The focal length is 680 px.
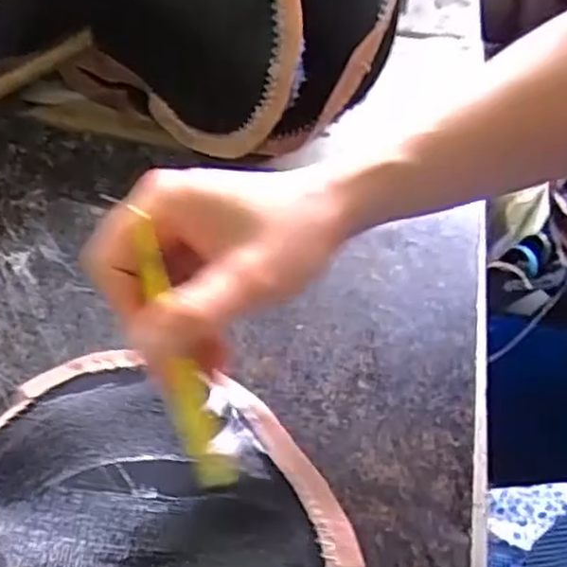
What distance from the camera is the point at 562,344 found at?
864mm

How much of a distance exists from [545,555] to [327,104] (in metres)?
0.298

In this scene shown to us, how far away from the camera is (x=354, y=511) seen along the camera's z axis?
0.358 metres

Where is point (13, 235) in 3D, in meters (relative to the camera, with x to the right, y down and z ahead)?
(-0.180, -0.032, 0.432)

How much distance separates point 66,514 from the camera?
32.1 cm

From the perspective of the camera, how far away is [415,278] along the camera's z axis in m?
0.461

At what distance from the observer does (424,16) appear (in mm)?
678

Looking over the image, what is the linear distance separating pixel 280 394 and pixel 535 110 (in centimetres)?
18.7

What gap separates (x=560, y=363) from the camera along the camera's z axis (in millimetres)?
881

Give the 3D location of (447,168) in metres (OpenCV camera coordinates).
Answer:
(0.072, -0.051, 0.341)

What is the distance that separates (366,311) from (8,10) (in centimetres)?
33.1

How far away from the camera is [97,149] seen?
49.0 centimetres

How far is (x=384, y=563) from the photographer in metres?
0.343

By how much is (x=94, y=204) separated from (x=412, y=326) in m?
0.224

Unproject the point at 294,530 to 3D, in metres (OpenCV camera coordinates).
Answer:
(0.004, 0.115, 0.312)

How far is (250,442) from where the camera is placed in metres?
0.360
